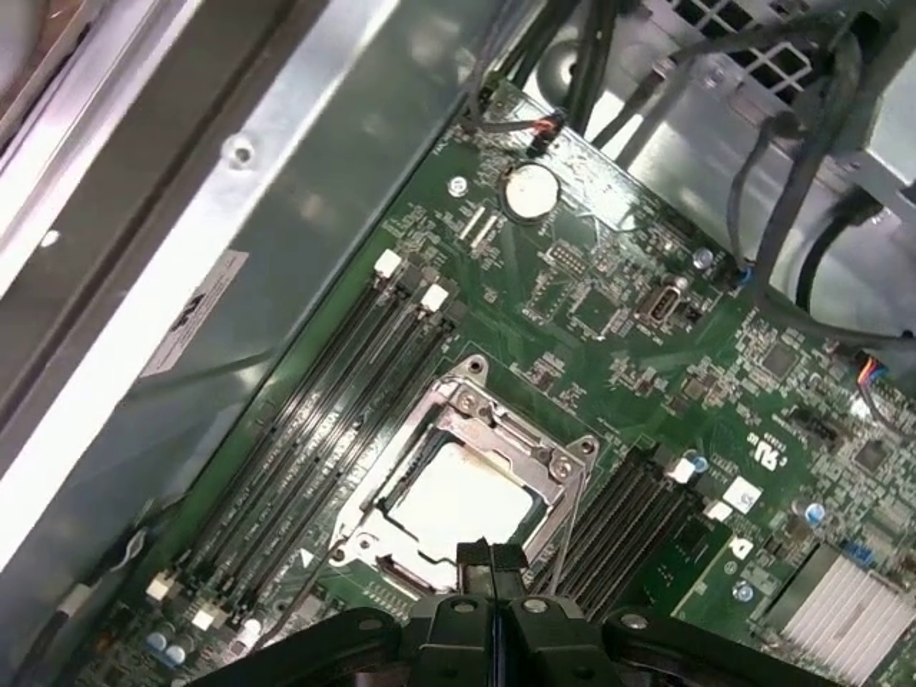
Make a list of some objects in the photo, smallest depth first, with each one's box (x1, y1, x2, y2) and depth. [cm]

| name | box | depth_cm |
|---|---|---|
| black cable | [10, 610, 70, 687] | 17.7 |
| black cable | [593, 16, 837, 147] | 18.5 |
| black cable | [465, 0, 538, 133] | 20.7 |
| black cable | [570, 0, 620, 133] | 22.3 |
| black cable | [564, 0, 601, 132] | 22.5 |
| black memory slot | [196, 298, 405, 578] | 22.7 |
| green motherboard | [72, 126, 916, 687] | 22.9 |
| black cable | [500, 0, 581, 89] | 23.2 |
| black cable | [796, 187, 883, 313] | 23.4 |
| silver heat sink | [767, 547, 916, 686] | 23.5 |
| black cable | [859, 381, 916, 441] | 23.5 |
| black cable | [726, 112, 800, 272] | 23.6 |

